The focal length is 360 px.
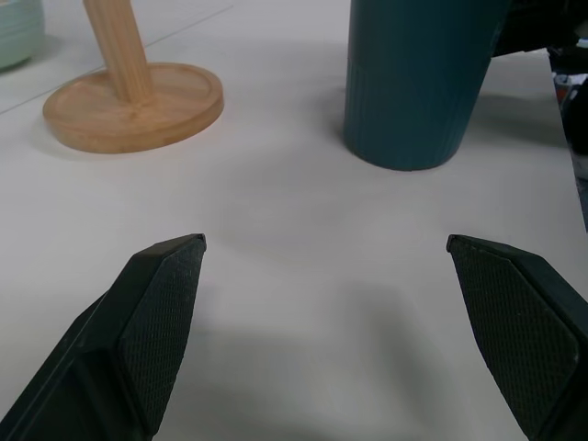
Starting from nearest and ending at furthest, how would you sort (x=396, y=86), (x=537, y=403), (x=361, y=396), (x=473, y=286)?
(x=537, y=403) → (x=473, y=286) → (x=361, y=396) → (x=396, y=86)

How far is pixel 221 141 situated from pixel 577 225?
206mm

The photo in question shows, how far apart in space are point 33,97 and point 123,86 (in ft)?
0.315

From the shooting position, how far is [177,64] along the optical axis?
298 mm

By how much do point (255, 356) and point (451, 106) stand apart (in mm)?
151

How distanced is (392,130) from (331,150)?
4.7cm

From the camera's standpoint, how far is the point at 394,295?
0.461 ft

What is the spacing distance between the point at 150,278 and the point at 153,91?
233 mm

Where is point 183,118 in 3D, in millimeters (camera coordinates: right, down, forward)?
(-73, -68, 239)

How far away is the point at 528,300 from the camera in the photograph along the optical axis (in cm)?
6.8

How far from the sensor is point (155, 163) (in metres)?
0.223

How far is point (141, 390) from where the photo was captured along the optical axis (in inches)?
2.49

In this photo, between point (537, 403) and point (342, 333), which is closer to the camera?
point (537, 403)

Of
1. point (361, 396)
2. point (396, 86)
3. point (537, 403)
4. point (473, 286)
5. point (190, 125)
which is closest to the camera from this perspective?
point (537, 403)

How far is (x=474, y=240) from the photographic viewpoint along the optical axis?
9.3 cm

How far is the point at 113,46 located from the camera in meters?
0.230

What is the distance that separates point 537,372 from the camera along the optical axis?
6.4 cm

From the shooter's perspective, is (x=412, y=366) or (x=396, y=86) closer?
(x=412, y=366)

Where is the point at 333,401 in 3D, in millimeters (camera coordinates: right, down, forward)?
(13, 58, 116)

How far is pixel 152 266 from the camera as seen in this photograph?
73mm

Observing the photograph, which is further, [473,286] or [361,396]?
[361,396]

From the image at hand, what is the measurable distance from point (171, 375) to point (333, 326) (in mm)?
71

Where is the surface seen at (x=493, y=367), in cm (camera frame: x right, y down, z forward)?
(4.3, 3.1, 7.7)
